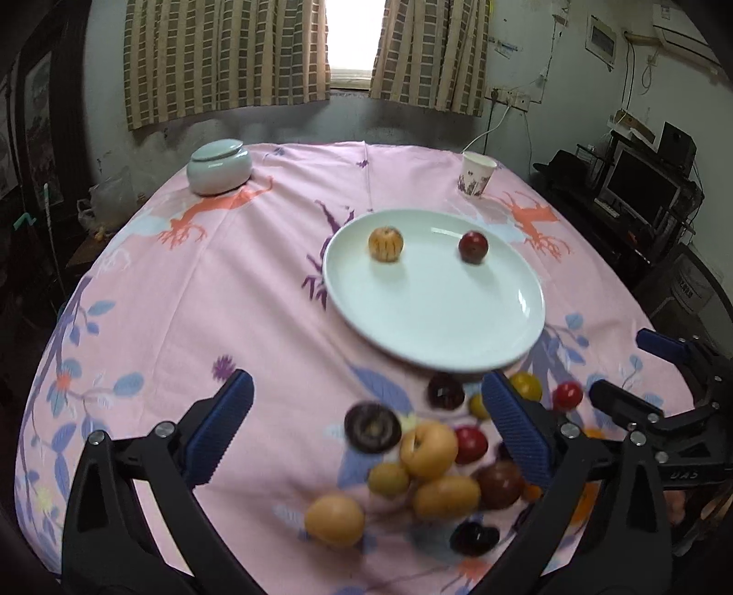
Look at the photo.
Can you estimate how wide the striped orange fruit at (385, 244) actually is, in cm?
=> About 4.2 cm.
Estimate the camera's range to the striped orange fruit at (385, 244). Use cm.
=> About 32.0 cm.
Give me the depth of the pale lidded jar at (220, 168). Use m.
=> About 0.433 m.
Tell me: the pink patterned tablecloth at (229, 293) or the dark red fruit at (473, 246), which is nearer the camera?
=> The pink patterned tablecloth.
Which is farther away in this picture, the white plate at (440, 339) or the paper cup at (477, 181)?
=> The paper cup.
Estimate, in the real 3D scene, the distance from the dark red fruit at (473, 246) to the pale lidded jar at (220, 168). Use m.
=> About 0.448 m.
